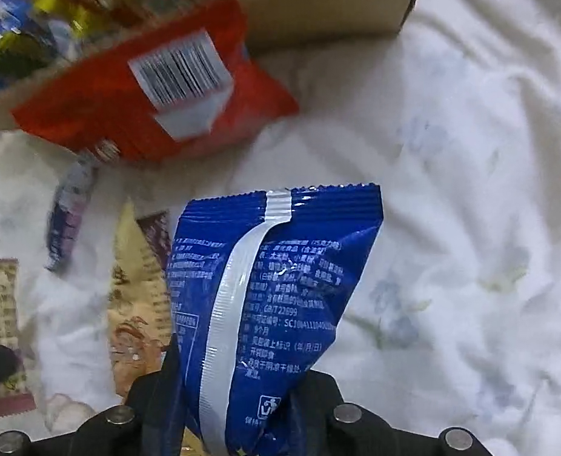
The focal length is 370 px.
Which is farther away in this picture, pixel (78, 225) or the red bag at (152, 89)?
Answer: Pixel (78, 225)
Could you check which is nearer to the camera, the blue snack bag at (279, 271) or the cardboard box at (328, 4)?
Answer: The blue snack bag
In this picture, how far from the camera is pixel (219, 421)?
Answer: 8 cm
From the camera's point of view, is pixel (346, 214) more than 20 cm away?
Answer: Nope
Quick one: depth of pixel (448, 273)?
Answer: 15 cm
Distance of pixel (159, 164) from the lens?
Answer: 20 cm
